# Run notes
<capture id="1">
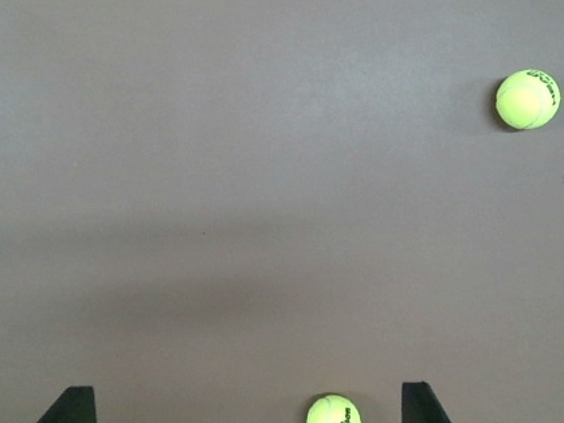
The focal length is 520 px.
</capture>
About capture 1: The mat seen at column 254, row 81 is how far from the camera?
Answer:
Close to 624 millimeters.
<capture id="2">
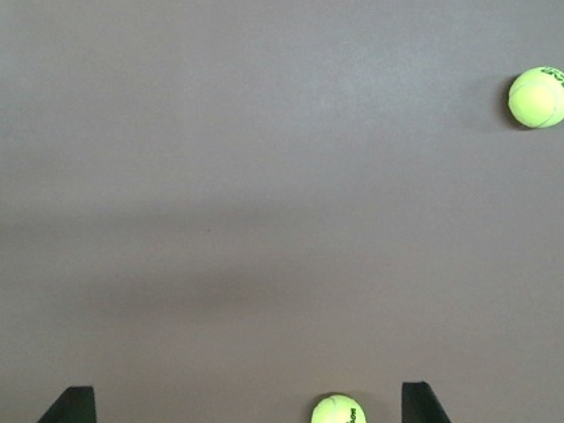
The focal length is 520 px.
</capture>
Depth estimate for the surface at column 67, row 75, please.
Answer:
Close to 618 millimeters.
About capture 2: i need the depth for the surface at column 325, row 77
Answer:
Roughly 607 millimeters from the viewpoint.
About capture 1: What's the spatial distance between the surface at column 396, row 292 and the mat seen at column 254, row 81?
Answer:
I get 315 millimeters.
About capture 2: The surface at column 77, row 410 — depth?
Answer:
The surface at column 77, row 410 sits about 142 millimeters away.
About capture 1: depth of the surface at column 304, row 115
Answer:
628 millimeters, roughly.
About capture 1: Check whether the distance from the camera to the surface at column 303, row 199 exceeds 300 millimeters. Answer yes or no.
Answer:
yes
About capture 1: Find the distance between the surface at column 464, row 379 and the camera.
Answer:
About 667 millimeters from the camera.
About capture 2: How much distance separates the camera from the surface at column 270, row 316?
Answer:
The surface at column 270, row 316 sits about 657 millimeters away.
